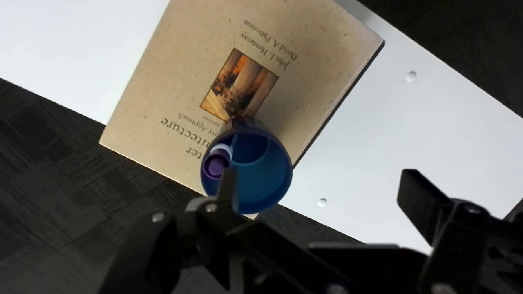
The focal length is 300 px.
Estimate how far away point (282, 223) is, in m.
1.226
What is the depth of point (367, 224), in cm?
49.5
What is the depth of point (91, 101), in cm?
38.3
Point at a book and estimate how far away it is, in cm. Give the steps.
Pixel: (266, 59)
Opposite edges: (151, 39), (323, 126)
Size in pixels = sqrt((323 - 151)**2 + (126 - 39)**2) = 193 px
Physical size ~ 19.0 cm
Depth = focal length * physical size / size in pixels = 300 * 19.0 / 193 = 29.5 cm
